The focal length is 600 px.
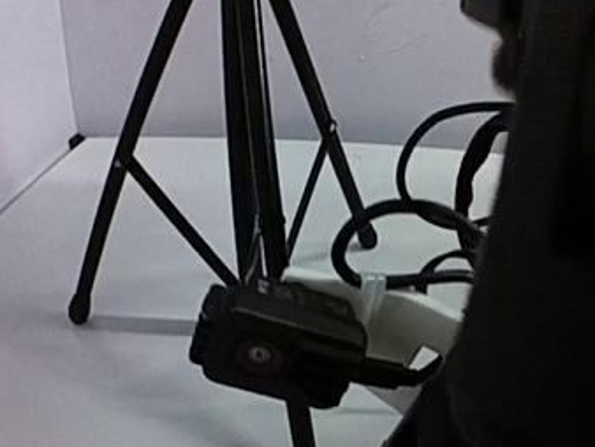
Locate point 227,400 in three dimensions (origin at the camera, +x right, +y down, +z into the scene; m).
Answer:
(-0.050, 0.122, 0.406)

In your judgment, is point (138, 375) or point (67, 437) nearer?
point (67, 437)

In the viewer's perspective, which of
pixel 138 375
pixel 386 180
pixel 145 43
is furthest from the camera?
pixel 145 43

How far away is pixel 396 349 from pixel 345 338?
2.0 cm

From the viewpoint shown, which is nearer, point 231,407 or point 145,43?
point 231,407

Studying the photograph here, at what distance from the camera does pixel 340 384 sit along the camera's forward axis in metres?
0.195

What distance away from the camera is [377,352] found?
0.644 ft

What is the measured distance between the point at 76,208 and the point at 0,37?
10.07 inches

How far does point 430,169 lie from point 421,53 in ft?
0.578

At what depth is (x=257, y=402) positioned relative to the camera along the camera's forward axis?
1.326 ft

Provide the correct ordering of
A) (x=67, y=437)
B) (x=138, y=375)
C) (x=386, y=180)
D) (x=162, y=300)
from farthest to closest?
(x=386, y=180) → (x=162, y=300) → (x=138, y=375) → (x=67, y=437)

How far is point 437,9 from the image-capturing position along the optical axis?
75.8 cm

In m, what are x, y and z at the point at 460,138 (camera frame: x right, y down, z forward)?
(0.232, -0.125, 0.839)

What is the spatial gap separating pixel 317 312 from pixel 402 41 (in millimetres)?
669

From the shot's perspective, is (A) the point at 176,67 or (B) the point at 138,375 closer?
(B) the point at 138,375

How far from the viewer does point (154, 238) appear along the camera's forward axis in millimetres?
608

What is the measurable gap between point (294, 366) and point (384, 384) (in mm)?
32

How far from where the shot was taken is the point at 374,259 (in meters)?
0.555

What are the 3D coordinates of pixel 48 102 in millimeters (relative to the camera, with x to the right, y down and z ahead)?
(-370, -181, 831)

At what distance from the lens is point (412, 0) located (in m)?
0.759

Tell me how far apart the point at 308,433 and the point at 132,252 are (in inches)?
12.73

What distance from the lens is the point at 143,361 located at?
445mm

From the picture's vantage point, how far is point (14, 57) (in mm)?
732
